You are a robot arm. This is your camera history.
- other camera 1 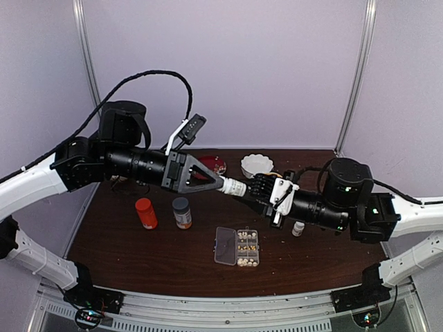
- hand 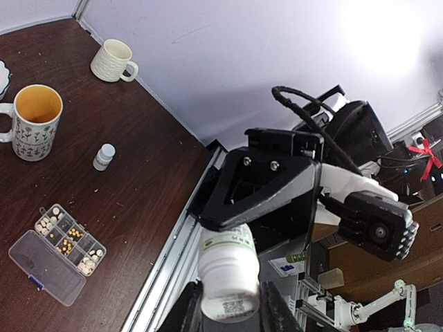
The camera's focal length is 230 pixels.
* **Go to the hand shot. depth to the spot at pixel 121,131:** 53 cm
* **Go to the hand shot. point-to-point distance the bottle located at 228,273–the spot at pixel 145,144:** 54 cm
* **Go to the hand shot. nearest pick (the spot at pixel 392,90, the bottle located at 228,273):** The bottle located at 228,273
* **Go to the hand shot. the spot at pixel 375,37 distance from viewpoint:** 48 cm
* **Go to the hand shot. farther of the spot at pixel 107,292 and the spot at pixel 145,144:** The spot at pixel 145,144
